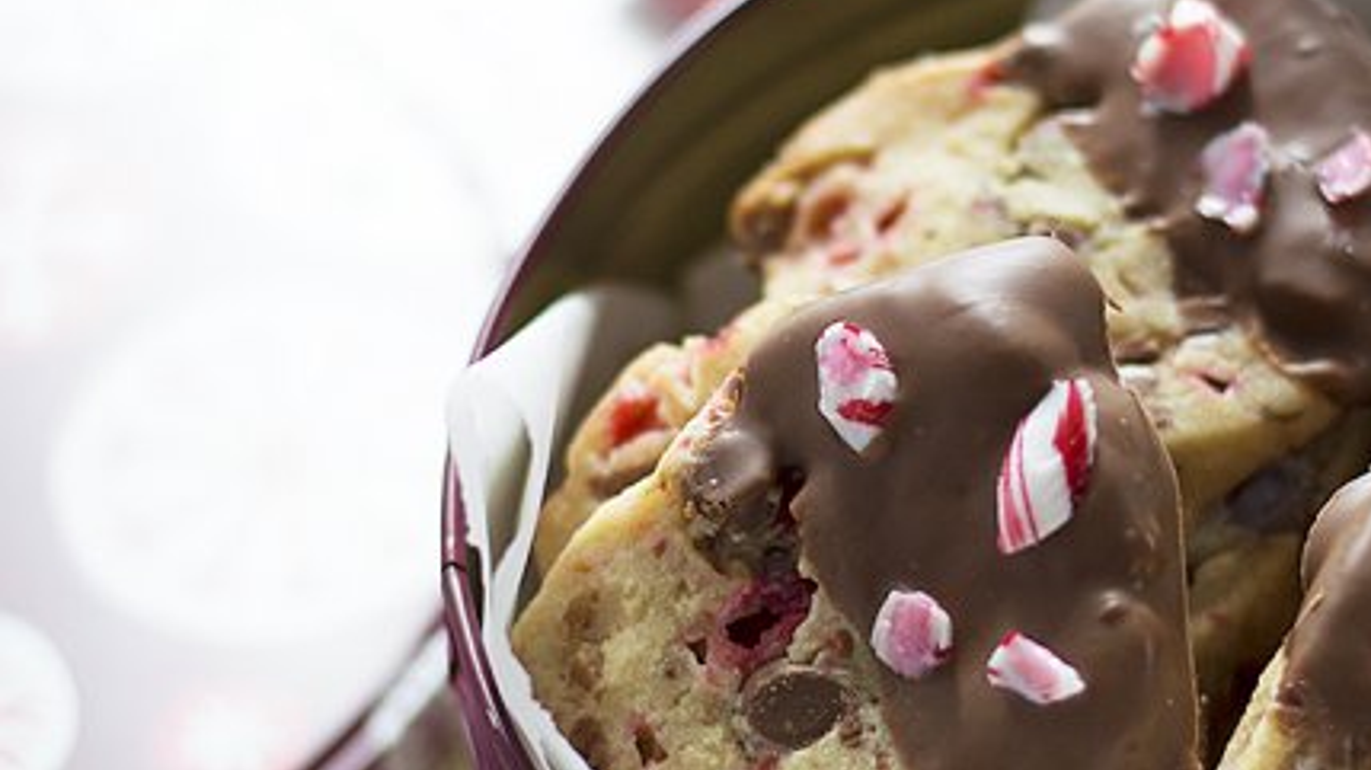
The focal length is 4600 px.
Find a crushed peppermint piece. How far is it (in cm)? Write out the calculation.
Location: (1046, 464)
Opposite edges: (1008, 554), (1084, 381)
Apparent size = sqrt((1084 - 1008)^2 + (554 - 381)^2) = 189 px
Real size ≈ 2.0 cm
Depth = focal length * real size / apparent size = 4600 * 2.0 / 189 = 48.7 cm
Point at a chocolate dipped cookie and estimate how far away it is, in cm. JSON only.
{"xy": [1180, 244], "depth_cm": 53.2}
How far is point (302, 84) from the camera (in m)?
0.714
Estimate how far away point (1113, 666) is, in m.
0.473
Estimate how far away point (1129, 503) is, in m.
0.478
